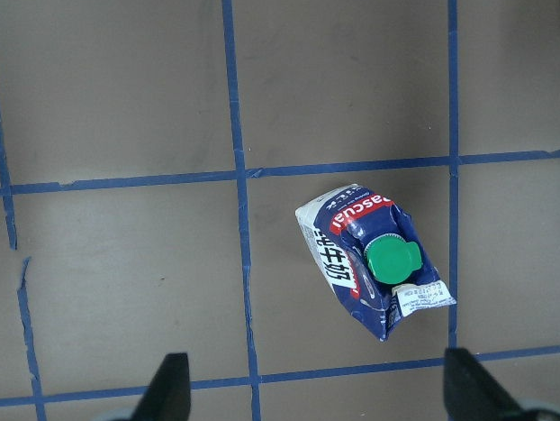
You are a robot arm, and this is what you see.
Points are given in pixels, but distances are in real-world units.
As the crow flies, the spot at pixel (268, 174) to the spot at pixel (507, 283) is 12.2 inches.
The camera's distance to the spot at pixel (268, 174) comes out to 17.9 inches.
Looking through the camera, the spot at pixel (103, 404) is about 19.0 inches away.
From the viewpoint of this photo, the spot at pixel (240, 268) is 18.5 inches away.
